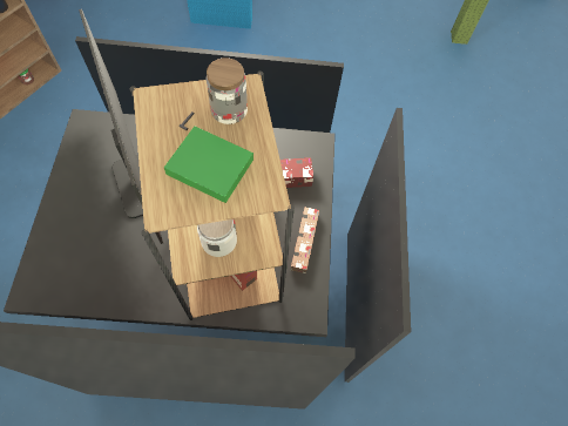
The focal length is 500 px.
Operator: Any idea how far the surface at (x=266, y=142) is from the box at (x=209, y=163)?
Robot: 0.4 ft.
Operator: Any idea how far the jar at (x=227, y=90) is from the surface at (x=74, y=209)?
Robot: 3.0 ft.
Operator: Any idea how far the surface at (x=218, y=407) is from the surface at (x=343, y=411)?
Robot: 1.8 ft.
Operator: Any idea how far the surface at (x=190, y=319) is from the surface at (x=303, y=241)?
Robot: 1.3 ft.
